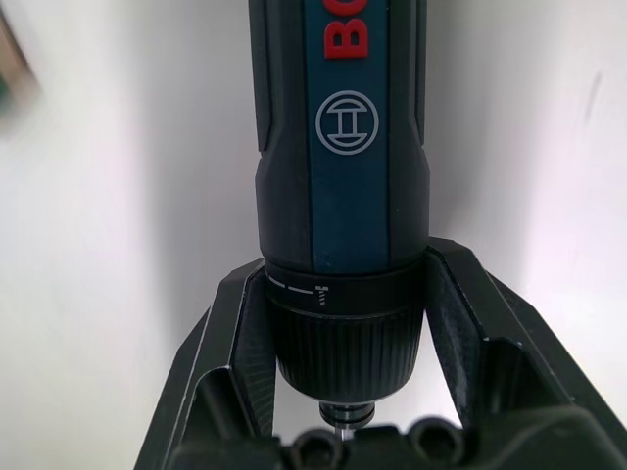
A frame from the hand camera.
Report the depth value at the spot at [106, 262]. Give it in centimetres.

13.6 centimetres.

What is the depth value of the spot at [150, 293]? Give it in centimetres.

13.4 centimetres.

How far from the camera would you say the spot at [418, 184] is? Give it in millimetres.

75 millimetres.

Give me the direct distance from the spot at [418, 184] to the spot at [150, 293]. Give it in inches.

4.0 inches.

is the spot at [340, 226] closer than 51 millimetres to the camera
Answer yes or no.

No.

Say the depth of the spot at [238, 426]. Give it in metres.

0.065 metres.

